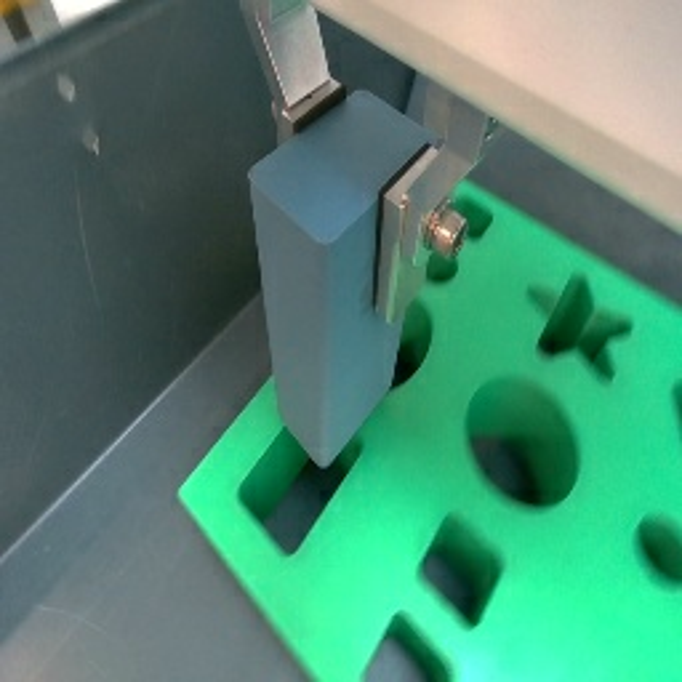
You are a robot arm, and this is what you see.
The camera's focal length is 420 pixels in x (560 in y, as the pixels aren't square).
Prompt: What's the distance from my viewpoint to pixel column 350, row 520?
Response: 17.9cm

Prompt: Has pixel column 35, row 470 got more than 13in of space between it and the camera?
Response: no

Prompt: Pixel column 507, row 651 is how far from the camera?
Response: 15.6cm

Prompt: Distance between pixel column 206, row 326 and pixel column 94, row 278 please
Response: 7.5cm

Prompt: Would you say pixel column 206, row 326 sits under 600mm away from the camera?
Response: yes

